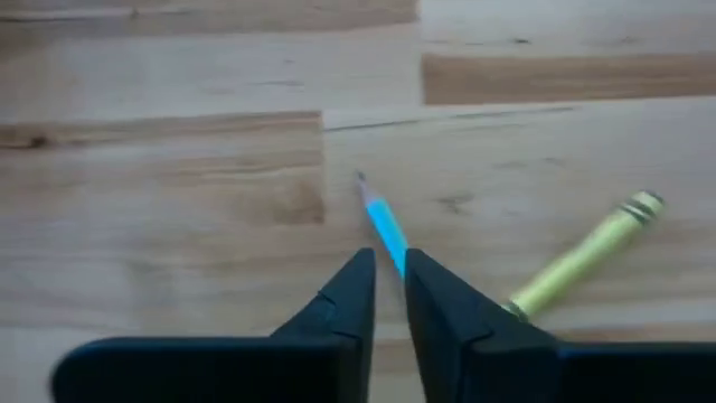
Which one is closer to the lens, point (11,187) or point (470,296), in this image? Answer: Pretty sure it's point (470,296).
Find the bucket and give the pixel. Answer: I don't see the bucket anywhere in the frame.
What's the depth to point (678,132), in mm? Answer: The camera is 142 mm from point (678,132).
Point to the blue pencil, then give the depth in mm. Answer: (383,227), 135 mm
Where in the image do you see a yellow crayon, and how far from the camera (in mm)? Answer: (584,254), 136 mm
